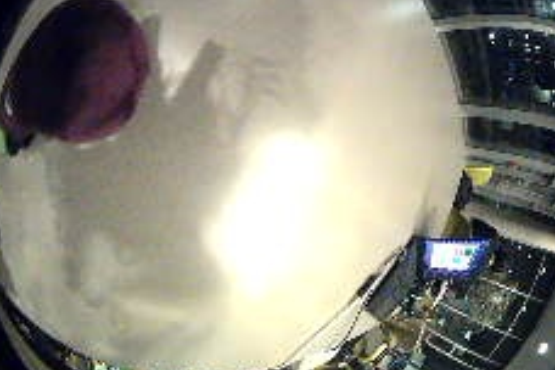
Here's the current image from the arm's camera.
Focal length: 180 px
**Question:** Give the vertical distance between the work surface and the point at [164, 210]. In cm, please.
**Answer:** 0.0cm

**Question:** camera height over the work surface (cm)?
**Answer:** 16.0cm

